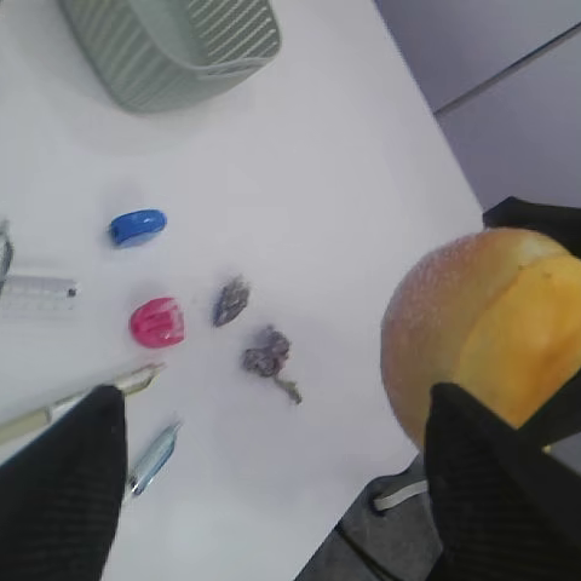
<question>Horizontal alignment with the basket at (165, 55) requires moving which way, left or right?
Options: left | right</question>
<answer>left</answer>
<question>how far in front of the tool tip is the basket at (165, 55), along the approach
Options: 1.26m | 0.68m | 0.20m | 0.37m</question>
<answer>0.37m</answer>
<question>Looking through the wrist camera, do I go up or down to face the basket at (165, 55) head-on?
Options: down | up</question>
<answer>up</answer>
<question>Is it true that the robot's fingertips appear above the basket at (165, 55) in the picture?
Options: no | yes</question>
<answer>no</answer>
